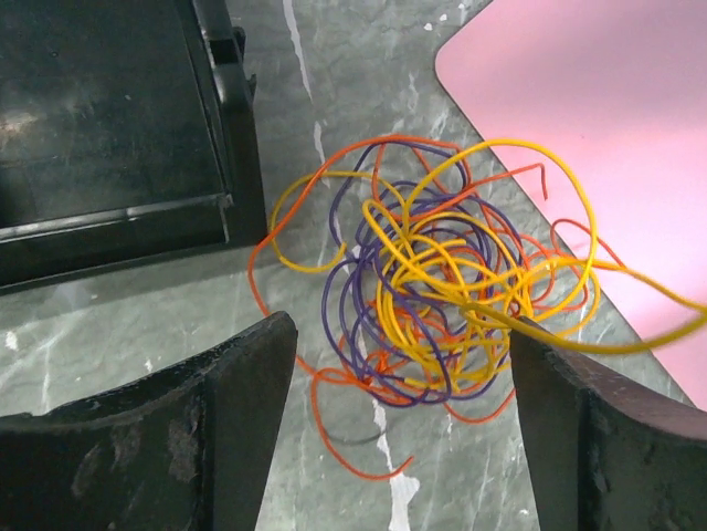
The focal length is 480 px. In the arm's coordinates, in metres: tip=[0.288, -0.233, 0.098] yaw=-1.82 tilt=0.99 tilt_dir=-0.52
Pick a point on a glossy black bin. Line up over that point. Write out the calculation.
Glossy black bin: pixel (107, 177)
Where the gripper would land: (338, 312)
Error right in the image: about -0.098 m
Error up in the image: about 0.057 m
Image right, in the arm's axes = (cos(yaw), sin(yaw)) = (cos(-1.82), sin(-1.82)) = (-0.247, -0.969)
Image up, in the arm's axes = (-sin(yaw), cos(yaw)) = (0.969, -0.247)
Move = error right * image right + error up * image up = -0.098 * (-0.247, -0.969) + 0.057 * (0.969, -0.247) = (0.079, 0.081) m
Target = tip + move = (0.288, -0.233) + (0.079, 0.081) = (0.367, -0.152) m
Length of the move = sqrt(0.079^2 + 0.081^2) = 0.113 m
Lined up to begin with (within 0.02 m)? 0.113 >= 0.02, so no
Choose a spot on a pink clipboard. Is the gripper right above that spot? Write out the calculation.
Pink clipboard: pixel (628, 82)
Where the gripper would land: (338, 312)
Error right in the image: about 0.176 m
Error up in the image: about 0.141 m
Image right, in the arm's axes = (cos(yaw), sin(yaw)) = (cos(-1.82), sin(-1.82)) = (-0.247, -0.969)
Image up, in the arm's axes = (-sin(yaw), cos(yaw)) = (0.969, -0.247)
Move = error right * image right + error up * image up = 0.176 * (-0.247, -0.969) + 0.141 * (0.969, -0.247) = (0.093, -0.205) m
Target = tip + move = (0.288, -0.233) + (0.093, -0.205) = (0.381, -0.438) m
Length of the move = sqrt(0.093^2 + (-0.205)^2) = 0.225 m
Lined up (within 0.02 m)? 0.225 >= 0.02, so no
